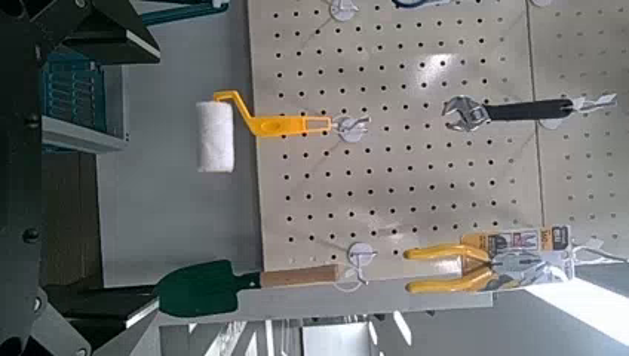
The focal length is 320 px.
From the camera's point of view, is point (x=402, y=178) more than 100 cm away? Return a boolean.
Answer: False
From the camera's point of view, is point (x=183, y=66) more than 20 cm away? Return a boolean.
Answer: True
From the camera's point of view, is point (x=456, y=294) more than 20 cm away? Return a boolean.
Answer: True
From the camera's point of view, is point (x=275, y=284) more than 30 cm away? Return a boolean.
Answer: True
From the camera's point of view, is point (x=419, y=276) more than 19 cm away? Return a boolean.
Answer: True
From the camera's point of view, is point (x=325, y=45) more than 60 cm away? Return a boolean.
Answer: False
